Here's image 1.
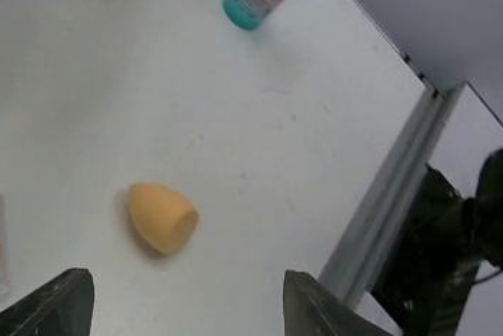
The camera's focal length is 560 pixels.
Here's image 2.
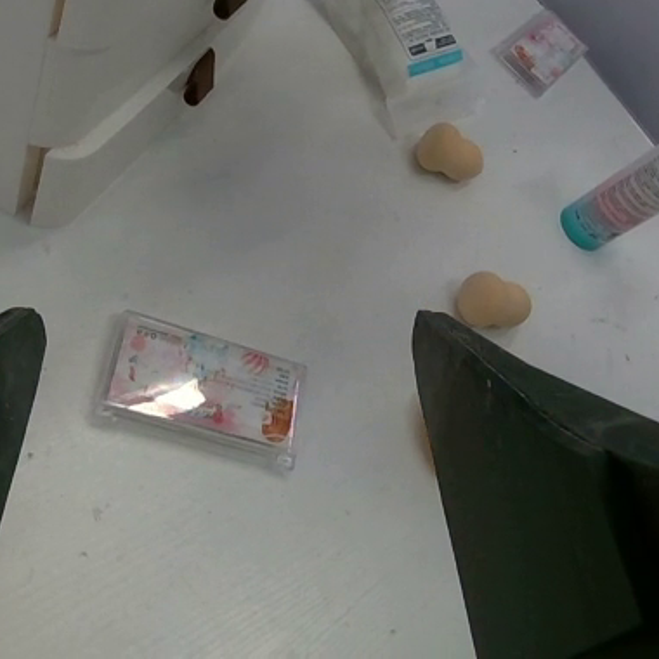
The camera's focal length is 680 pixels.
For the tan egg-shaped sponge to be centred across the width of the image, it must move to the left.
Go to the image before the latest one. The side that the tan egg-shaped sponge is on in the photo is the left.
